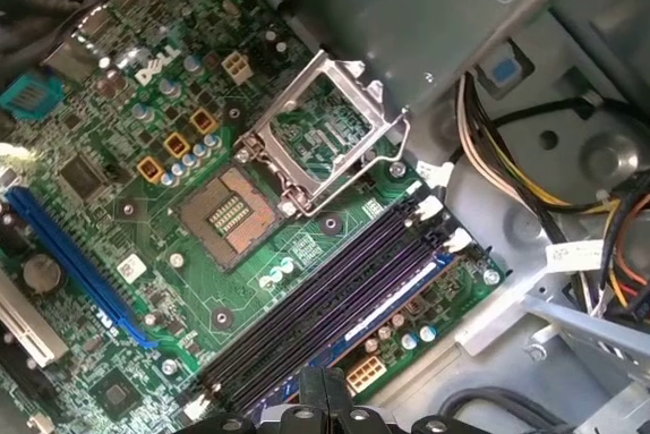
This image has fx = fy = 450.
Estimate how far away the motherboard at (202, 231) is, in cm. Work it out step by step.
Actual span: about 25.0 cm
Edges: (15, 402), (368, 81)
Span in the image = sqrt((368 - 15)^2 + (402 - 81)^2) = 477 px
Distance = focal length * actual span / span in the image = 450 * 25.0 / 477 = 23.6 cm
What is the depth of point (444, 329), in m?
0.230
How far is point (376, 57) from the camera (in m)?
0.184
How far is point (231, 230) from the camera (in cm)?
23.1
